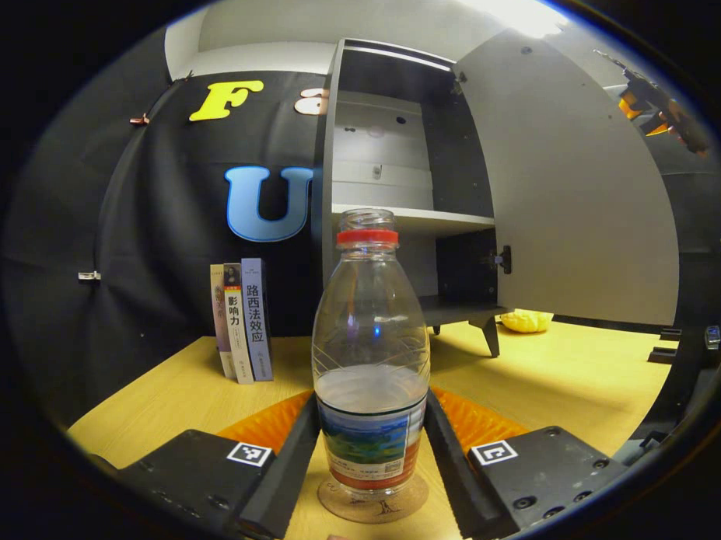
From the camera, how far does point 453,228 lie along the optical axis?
510mm

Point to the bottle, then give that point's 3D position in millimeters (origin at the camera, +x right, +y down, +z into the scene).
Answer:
[372,355], at (5, 41, 100)

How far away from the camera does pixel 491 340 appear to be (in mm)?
467

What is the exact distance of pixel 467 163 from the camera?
53.3 centimetres

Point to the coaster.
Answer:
(373, 507)

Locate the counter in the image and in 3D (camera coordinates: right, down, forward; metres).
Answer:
(186, 394), at (-0.304, 0.240, 0.299)

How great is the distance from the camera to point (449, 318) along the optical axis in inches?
16.07

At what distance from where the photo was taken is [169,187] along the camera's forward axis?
24.85 inches

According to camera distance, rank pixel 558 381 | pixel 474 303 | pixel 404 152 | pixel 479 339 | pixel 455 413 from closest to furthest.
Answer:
1. pixel 455 413
2. pixel 558 381
3. pixel 474 303
4. pixel 479 339
5. pixel 404 152

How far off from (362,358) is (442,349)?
0.54 meters

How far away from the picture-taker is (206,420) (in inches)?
9.39

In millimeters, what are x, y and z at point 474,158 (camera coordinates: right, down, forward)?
(274, -311, 502)

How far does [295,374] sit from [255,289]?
0.21 m

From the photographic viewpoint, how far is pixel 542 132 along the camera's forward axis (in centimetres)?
29.0

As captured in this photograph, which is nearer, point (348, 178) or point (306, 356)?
point (306, 356)

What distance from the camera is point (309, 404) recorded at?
0.12 m

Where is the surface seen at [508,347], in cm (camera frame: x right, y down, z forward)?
(36.9, 22.1, 51.6)

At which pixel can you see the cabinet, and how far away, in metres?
(387, 185), 0.685 metres

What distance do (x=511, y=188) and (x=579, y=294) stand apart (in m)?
0.27

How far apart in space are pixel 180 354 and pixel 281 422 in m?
0.59

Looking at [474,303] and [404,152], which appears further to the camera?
[404,152]
